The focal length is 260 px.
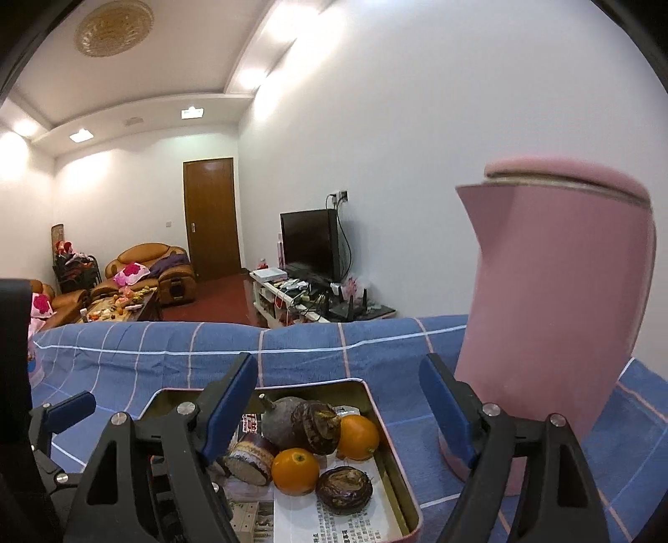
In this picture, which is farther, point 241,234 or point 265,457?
point 241,234

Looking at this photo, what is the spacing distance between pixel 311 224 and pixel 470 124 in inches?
45.31

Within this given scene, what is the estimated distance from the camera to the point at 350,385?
0.708 ft

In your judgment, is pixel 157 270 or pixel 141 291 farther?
pixel 157 270

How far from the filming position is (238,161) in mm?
3856

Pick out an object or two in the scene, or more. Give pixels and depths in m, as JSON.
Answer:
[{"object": "pink jug", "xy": [555, 301], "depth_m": 0.084}]

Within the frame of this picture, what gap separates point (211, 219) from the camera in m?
3.845

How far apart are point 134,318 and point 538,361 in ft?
6.357

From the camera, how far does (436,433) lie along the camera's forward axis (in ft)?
0.632

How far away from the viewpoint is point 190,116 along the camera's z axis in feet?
9.459

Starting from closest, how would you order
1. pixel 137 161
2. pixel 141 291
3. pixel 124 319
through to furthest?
pixel 124 319 < pixel 141 291 < pixel 137 161

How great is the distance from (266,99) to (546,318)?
3.447 meters

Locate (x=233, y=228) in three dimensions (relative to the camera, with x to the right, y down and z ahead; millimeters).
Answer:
(-1783, -1026, 4113)

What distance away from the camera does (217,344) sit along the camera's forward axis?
264mm

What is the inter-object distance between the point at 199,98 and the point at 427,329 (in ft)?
13.061

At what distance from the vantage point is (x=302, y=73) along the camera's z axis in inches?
66.69

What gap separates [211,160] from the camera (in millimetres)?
3607

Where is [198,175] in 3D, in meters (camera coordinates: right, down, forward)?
(-2.312, -1.880, 3.551)
